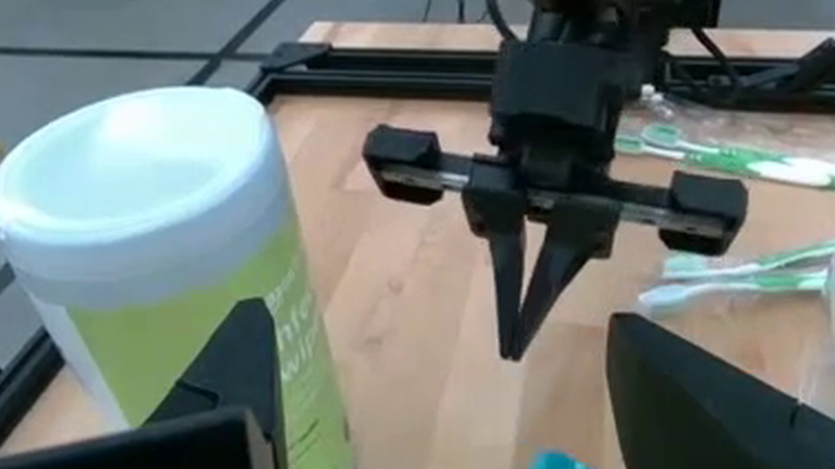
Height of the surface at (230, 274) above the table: 0.183 m
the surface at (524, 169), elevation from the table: 0.160 m
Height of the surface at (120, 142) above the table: 0.212 m
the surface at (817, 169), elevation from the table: 0.000 m
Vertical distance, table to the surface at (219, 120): 0.211 m
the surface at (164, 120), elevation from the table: 0.211 m
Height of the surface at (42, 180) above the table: 0.212 m
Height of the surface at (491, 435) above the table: 0.000 m
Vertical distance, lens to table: 0.351 m
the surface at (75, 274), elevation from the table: 0.199 m
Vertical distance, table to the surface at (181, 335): 0.165 m
